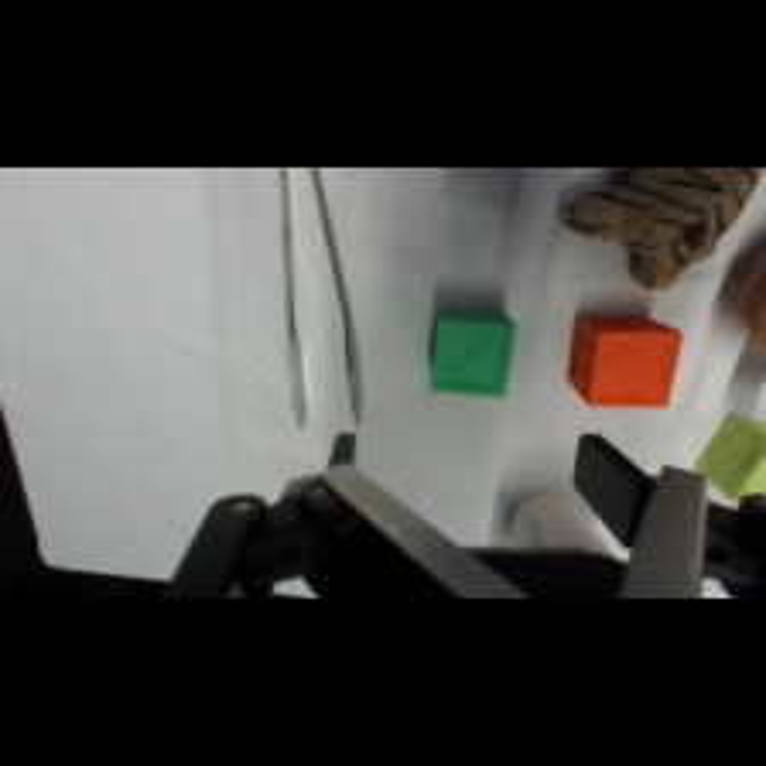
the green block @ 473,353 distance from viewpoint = 11.7 inches
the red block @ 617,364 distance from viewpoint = 11.4 inches
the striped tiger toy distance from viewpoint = 9.4 inches
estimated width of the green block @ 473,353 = 2.2 inches
